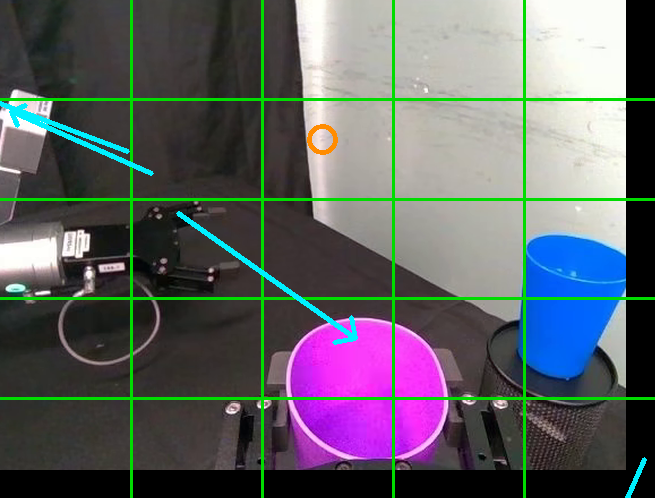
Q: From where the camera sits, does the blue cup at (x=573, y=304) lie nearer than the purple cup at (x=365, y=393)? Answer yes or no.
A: no
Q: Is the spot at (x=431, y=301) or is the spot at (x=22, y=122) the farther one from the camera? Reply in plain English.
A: Measured from the camera, the farther of the spot at (x=431, y=301) and the spot at (x=22, y=122) is the spot at (x=431, y=301).
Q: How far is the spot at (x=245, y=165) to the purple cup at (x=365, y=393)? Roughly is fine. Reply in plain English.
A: Going straight from the spot at (x=245, y=165) to the purple cup at (x=365, y=393) covers 930 millimeters.
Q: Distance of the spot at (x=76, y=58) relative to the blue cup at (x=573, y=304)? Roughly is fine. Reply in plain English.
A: The spot at (x=76, y=58) lies at a distance from the blue cup at (x=573, y=304) of about 839 millimeters.
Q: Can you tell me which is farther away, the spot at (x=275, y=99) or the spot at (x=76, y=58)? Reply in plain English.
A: Of the spot at (x=275, y=99) and the spot at (x=76, y=58), the more distant from the viewpoint is the spot at (x=275, y=99).
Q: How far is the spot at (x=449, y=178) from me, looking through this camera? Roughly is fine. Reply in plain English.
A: The spot at (x=449, y=178) sits 854 millimeters from the camera.
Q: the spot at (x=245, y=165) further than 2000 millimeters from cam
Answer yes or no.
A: no
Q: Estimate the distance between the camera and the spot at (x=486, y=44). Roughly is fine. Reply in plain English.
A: The spot at (x=486, y=44) is at a depth of 715 millimeters.
